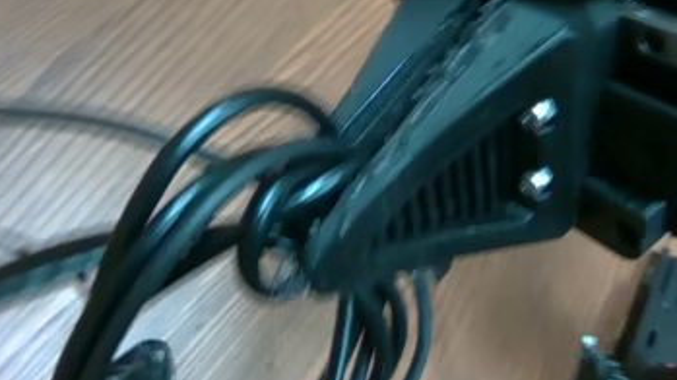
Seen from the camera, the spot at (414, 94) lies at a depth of 15 centimeters.
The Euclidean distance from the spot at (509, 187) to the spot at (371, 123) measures 4 centimeters.
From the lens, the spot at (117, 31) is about 49 centimeters away.
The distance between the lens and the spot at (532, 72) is 13 centimeters.
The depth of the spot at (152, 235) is 11 centimeters.
